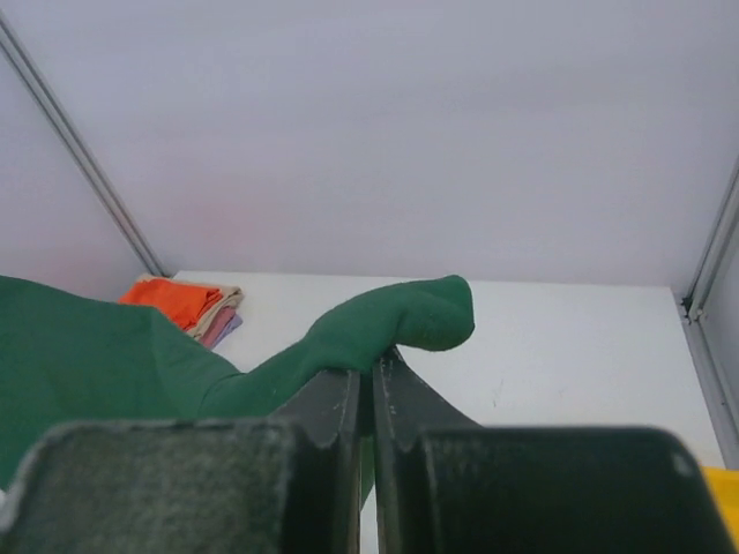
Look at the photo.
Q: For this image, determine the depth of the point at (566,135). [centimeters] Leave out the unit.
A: 69.5
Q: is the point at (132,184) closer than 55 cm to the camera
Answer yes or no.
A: no
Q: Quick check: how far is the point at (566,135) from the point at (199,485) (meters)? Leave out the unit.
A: 0.772
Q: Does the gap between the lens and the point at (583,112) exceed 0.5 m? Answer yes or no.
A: yes
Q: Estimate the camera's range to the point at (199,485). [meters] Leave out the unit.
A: 0.032
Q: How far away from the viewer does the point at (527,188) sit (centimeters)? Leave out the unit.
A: 77.2
